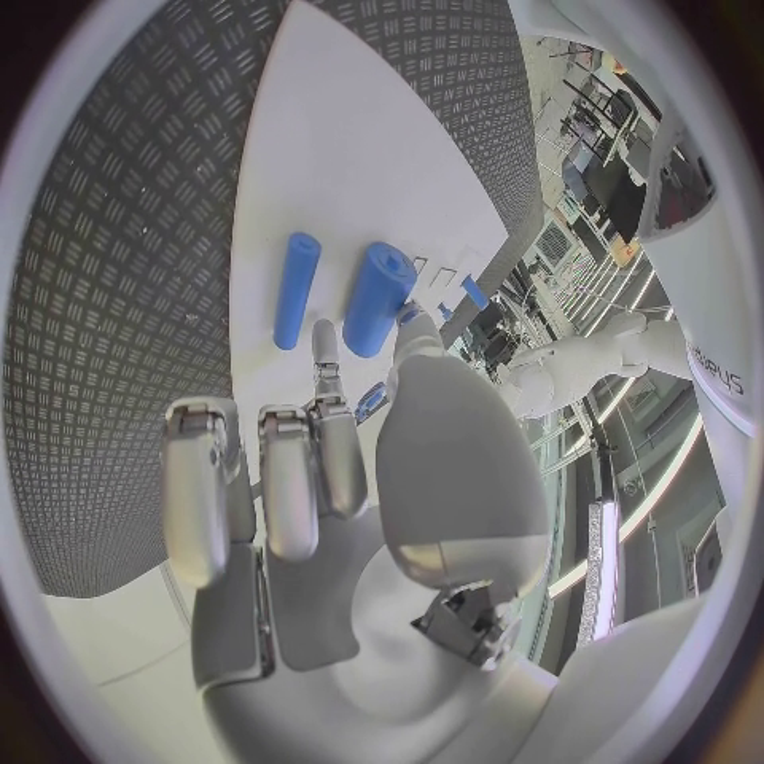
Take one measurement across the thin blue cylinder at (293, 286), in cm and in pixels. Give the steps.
Real size ≈ 5.0 cm
Edges: (278, 348), (307, 234)
Size in pixels = √((307 − 278)² + (348 − 234)²) = 118 px
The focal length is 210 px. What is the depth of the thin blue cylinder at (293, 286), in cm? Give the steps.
Distance from the camera = focal length × real size / size in pixels = 210 × 5.0 / 118 = 8.9 cm
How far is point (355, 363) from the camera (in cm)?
24.1
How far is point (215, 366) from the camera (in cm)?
10.4
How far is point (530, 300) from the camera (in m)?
0.65
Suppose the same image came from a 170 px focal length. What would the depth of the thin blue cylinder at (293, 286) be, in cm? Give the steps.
Distance from the camera = focal length × real size / size in pixels = 170 × 5.0 / 118 = 7.2 cm
